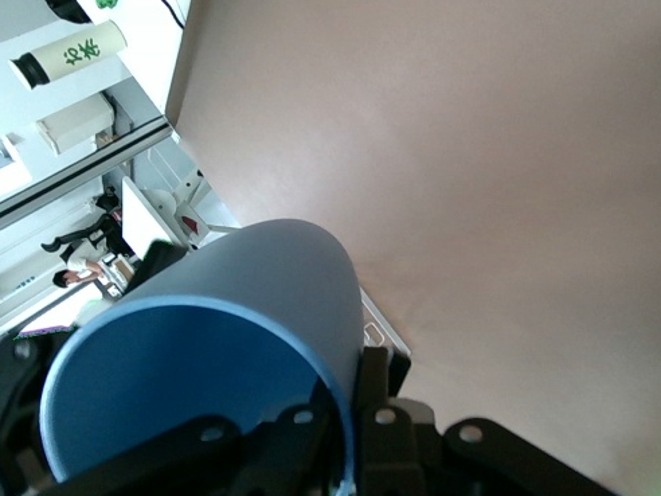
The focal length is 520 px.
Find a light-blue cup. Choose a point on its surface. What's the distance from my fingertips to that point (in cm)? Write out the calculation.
Where the fingertips would meet: pixel (360, 378), depth ≈ 16.4 cm
Light-blue cup: pixel (231, 334), depth ≈ 19.8 cm
Forward = object depth - fingertip depth = 19.8 - 16.4 = 3.4 cm
Right of the fingertips ≈ -5.1 cm
Down from the fingertips ≈ -0.4 cm
Straight-line distance = √(forward² + right² + down²) = √(3.4² + (-5.1)² + (-0.4)²) = 6.1 cm
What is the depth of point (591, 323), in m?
0.557
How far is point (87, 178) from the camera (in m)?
1.147
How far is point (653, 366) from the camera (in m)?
0.525
